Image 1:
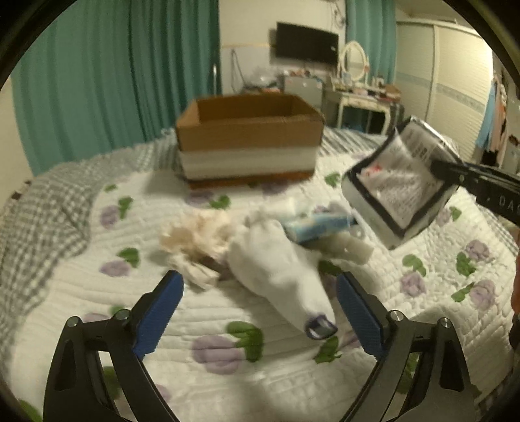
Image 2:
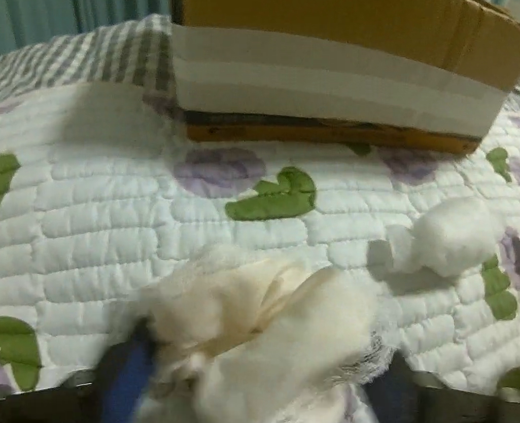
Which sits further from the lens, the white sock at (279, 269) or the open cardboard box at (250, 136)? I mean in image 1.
The open cardboard box sits farther back.
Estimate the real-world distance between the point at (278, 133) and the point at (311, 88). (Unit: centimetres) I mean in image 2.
Around 3.3cm.
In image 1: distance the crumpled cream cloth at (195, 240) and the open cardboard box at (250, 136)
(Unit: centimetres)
About 15.5cm, straight-line.
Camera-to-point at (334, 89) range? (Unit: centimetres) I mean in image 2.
Maybe 14.8cm.
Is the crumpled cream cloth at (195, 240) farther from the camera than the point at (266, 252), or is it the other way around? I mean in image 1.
The crumpled cream cloth at (195, 240) is farther.
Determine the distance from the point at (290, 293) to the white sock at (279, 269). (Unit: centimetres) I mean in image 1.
The distance is about 2.3cm.
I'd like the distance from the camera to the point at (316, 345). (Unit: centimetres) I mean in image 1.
15.6cm or so.
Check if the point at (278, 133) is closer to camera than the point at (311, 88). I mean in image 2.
no
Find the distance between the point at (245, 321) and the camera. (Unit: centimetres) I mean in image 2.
Roughly 8.2cm from the viewpoint.
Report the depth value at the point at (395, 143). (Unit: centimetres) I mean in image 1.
Depth: 13.8cm.
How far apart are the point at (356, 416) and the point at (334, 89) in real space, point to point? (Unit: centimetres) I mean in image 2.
Best guess: 14.9cm.
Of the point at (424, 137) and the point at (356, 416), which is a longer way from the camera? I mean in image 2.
The point at (424, 137), I'd say.
